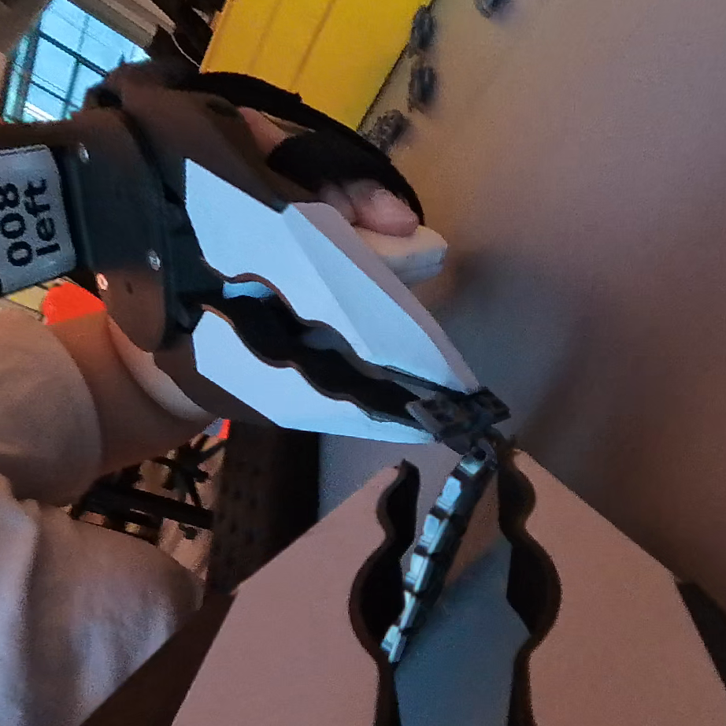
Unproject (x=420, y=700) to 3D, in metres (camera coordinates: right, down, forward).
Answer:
(0.018, 0.101, 0.171)

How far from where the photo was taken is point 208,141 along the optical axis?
0.190 metres

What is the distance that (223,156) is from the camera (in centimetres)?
18.7

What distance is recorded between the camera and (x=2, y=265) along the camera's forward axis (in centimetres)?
22.9

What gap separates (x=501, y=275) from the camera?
0.236 meters

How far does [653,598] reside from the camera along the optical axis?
8.1 centimetres

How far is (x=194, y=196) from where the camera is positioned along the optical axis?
0.201m

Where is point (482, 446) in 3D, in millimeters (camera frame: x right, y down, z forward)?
(29, 21, 147)

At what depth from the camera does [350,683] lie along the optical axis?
0.073 m

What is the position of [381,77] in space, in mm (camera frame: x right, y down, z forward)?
(21, -178, 486)

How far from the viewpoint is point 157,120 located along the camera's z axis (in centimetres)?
20.6

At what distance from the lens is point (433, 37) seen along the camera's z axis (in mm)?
428
